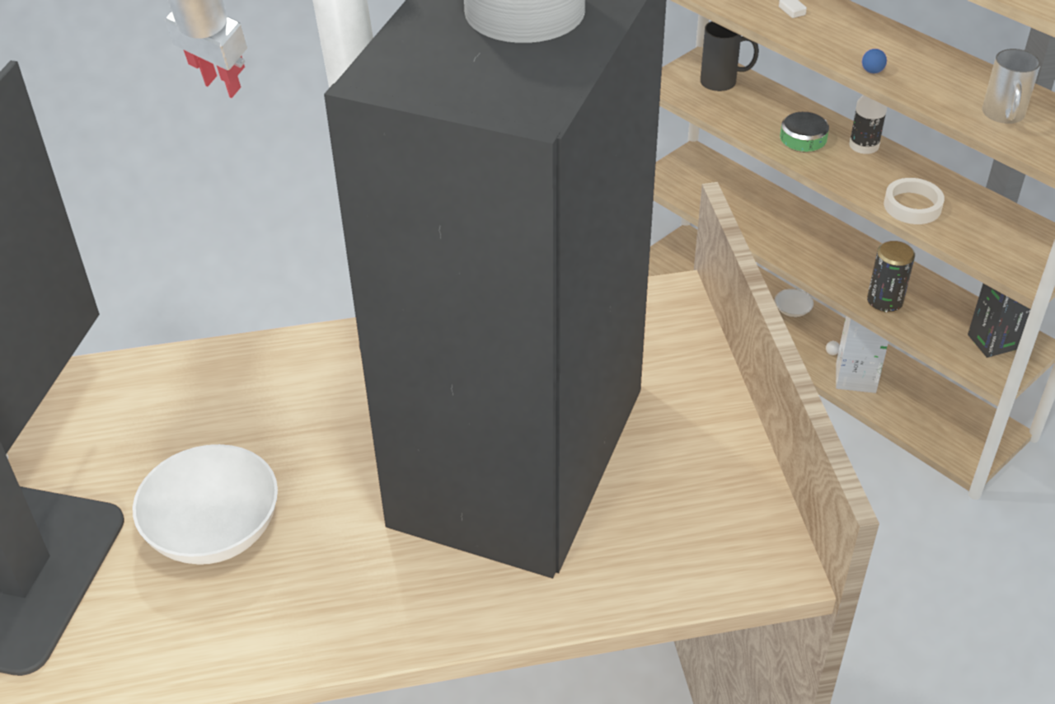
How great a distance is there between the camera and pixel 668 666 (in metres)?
2.221

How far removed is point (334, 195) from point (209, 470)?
67.00 inches

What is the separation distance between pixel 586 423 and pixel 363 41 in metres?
0.434

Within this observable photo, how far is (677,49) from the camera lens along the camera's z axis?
354.3 cm

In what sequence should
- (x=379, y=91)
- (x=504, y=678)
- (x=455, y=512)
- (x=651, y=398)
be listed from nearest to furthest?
1. (x=379, y=91)
2. (x=455, y=512)
3. (x=651, y=398)
4. (x=504, y=678)

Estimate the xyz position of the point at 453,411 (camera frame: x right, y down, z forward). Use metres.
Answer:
(-0.071, 0.057, 1.290)

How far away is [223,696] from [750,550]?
56.3 cm

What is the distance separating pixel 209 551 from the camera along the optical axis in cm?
144.4

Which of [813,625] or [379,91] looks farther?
[813,625]

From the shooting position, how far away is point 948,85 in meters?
2.170

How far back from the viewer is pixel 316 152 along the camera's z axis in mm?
3243

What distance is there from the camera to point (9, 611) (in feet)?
4.551

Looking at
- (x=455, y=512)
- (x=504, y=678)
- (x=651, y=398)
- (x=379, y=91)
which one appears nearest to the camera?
(x=379, y=91)

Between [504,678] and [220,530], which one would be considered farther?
[504,678]

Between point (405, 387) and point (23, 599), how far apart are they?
1.554ft

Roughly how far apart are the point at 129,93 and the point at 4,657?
2.346 metres

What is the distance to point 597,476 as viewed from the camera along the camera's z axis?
148.7cm

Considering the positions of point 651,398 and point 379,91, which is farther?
point 651,398

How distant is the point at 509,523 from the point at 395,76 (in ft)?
1.637

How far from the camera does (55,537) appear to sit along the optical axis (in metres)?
1.453

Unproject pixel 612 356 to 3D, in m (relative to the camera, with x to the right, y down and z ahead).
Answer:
(0.089, 0.005, 1.409)

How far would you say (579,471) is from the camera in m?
1.391

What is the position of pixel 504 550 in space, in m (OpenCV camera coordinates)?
(-0.025, 0.208, 1.416)
